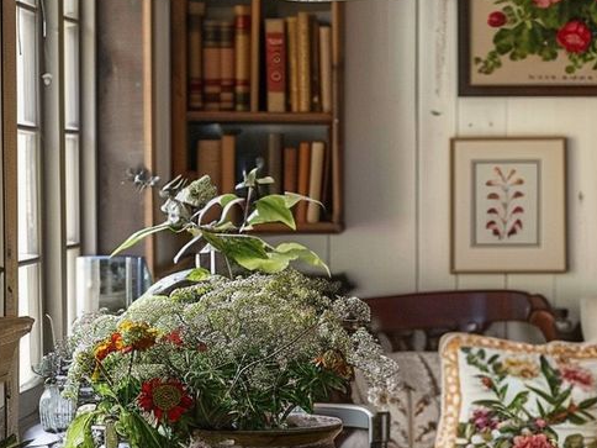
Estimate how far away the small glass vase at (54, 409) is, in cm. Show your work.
Edges: (56, 383), (56, 435)
Real span ≈ 10.5 cm
Apparent span = 435 − 383 = 52 px
Focal length ≈ 1430 px
Distance from the camera = focal length × real span / apparent span = 1430 × 10.5 / 52 = 288.8 cm
